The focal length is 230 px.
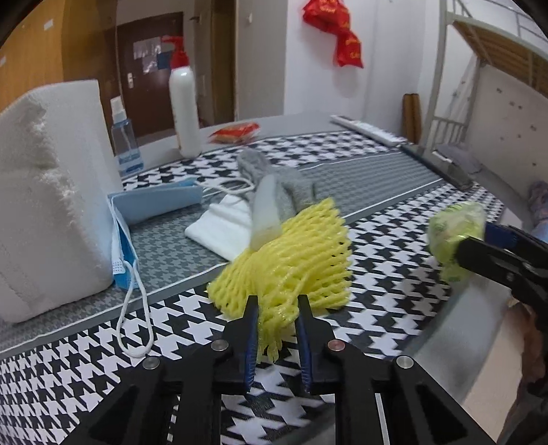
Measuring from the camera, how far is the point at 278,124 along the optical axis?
1.551 ft

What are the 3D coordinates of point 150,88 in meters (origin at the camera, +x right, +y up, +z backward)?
(-1.883, 2.116, -2.661)

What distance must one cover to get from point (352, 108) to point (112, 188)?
178.2 cm

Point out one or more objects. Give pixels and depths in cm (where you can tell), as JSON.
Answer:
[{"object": "yellow foam net", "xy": [290, 260]}, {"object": "white foam block", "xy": [35, 193]}, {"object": "grey sock", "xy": [280, 176]}, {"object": "pump bottle", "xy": [182, 105], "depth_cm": 27.4}, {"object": "pale foam strip", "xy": [264, 216], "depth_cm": 16.0}, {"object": "white folded cloth", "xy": [220, 227], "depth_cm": 19.2}]

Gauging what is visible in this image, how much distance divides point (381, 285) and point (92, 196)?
0.752 ft

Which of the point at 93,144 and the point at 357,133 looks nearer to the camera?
the point at 93,144

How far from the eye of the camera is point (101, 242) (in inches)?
5.13

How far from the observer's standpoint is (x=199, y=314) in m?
0.137

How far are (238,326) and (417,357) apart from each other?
0.393 ft

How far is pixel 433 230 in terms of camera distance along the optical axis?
119 millimetres

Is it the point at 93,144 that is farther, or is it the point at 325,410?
the point at 93,144

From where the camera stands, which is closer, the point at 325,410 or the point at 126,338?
the point at 325,410

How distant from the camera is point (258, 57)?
1.330m

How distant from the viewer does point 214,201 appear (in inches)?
9.33

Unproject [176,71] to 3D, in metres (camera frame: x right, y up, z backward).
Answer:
(-0.139, 0.220, -0.251)

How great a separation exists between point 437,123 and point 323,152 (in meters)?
1.446

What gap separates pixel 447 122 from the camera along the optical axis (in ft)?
3.838

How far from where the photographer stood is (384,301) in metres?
0.144
